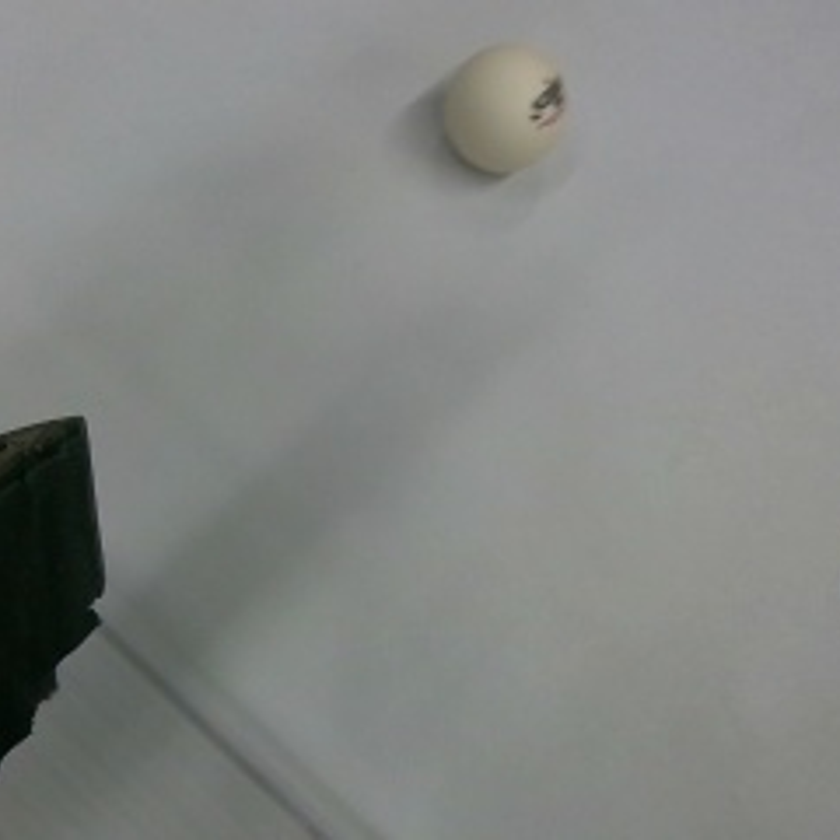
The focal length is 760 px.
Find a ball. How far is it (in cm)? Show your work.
Position in the image: (505, 110)
Endpoints: (442, 112), (565, 112)
Span in the image = 565 - 442 = 123 px
Physical span ≈ 3.9 cm
Distance = focal length * physical span / span in the image = 760 * 3.9 / 123 = 24.1 cm
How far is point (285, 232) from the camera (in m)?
0.253
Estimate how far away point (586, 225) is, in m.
0.269
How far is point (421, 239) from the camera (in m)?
0.260
